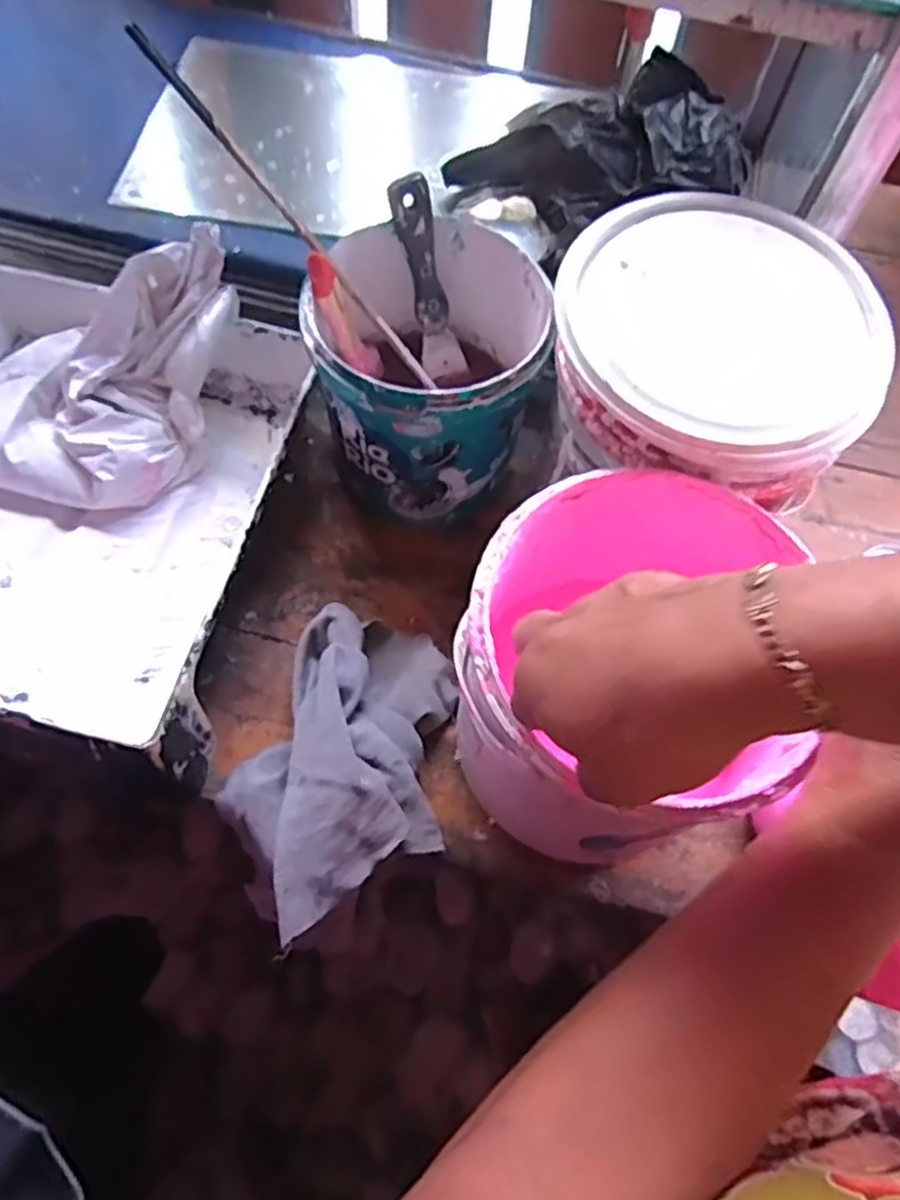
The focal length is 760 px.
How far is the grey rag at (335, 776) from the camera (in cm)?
48.7
